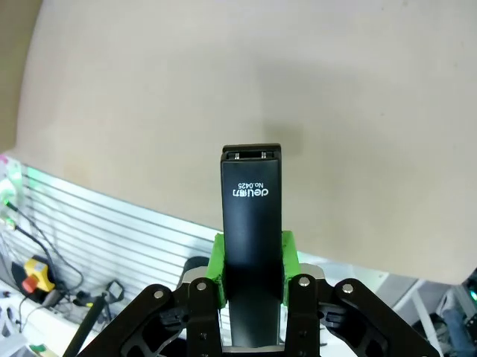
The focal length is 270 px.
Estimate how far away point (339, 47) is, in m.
0.210
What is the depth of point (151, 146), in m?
0.273
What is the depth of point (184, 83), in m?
0.241
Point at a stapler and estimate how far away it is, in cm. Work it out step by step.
Location: (252, 216)
Opposite edges: (224, 246), (281, 244)
Apparent size = sqrt((281 - 224)^2 + (246 - 244)^2) = 57 px
True size: about 2.6 cm
Depth = focal length * true size / apparent size = 270 * 2.6 / 57 = 12.3 cm
